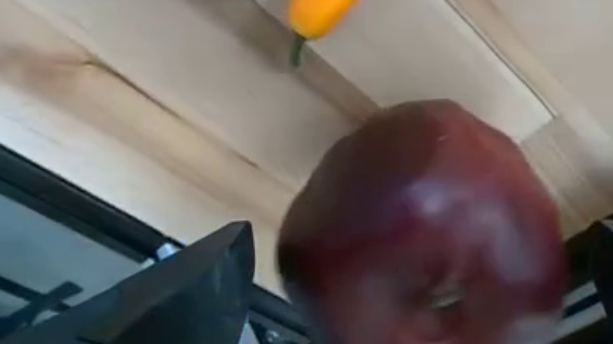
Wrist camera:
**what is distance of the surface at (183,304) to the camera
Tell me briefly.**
The depth is 8.0cm.

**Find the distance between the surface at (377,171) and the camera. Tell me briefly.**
Roughly 10.2cm.

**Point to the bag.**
I don't see any bag in this image.

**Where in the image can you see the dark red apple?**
(421,218)

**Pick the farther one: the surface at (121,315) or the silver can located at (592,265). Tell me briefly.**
This photo doesn't show any silver can.

